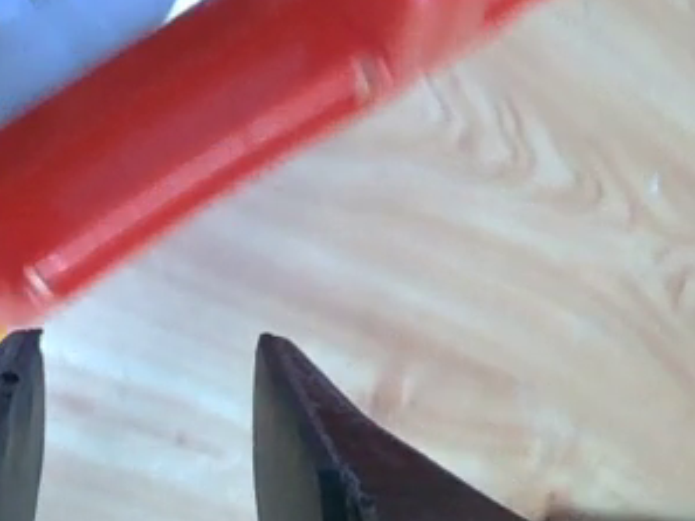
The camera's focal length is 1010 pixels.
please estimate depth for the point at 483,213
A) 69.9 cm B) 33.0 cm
B
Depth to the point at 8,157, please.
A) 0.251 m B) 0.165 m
A
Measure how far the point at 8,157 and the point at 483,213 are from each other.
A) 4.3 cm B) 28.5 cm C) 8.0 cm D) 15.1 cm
D
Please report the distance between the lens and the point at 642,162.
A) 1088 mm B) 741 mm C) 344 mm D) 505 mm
C
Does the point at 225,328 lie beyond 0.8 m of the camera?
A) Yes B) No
B
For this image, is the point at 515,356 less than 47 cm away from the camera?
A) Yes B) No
A
